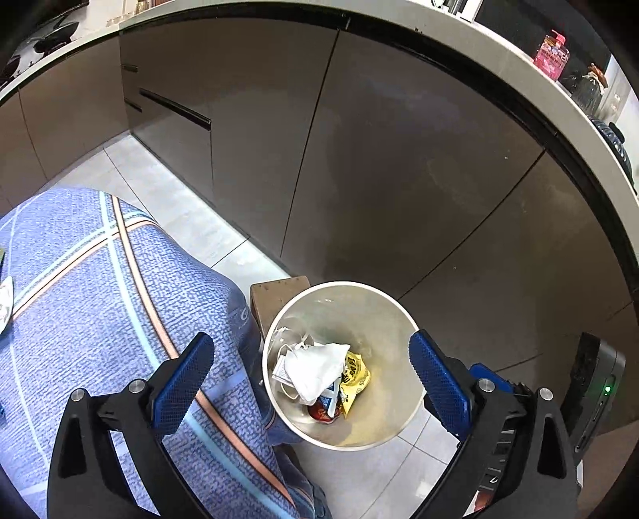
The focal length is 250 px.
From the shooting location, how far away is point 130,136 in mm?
1065

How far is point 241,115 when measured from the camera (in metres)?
0.48

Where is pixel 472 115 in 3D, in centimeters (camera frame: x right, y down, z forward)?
(20.5, -19.7, 22.2)

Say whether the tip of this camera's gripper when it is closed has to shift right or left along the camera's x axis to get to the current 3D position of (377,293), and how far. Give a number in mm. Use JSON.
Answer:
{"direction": "right", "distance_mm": 79}

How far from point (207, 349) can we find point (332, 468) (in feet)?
2.31

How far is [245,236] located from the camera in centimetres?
85.1

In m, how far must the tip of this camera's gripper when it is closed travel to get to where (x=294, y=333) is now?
0.24

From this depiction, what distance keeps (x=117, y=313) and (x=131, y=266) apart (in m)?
0.04

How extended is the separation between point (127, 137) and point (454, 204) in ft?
5.65

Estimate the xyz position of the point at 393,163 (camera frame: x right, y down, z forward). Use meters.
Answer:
(0.127, -0.165, 0.351)

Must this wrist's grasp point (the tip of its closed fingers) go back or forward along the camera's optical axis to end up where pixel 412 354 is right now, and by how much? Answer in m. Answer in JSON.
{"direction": "back", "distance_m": 0.028}

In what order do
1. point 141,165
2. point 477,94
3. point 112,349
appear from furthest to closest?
point 141,165
point 477,94
point 112,349

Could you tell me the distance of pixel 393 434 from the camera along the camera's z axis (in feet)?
0.67

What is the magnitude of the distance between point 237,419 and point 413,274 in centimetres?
43.5

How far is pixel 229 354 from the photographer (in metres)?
0.14

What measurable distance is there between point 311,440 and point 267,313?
0.33 m

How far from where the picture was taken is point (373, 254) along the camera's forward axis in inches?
20.10

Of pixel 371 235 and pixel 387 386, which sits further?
pixel 371 235

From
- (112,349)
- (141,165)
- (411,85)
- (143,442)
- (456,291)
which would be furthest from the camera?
(141,165)

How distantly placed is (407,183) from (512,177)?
0.17m

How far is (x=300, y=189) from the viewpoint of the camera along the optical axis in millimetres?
523

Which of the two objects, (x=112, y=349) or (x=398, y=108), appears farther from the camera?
(x=398, y=108)

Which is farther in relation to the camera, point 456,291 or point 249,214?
point 249,214

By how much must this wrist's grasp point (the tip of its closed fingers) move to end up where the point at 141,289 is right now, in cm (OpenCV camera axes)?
(-11.7, -2.0, 0.7)

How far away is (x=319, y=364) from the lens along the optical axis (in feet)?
1.12

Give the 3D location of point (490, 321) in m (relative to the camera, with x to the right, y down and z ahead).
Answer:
(0.357, 0.108, 0.394)

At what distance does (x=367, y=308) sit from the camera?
32.4 centimetres
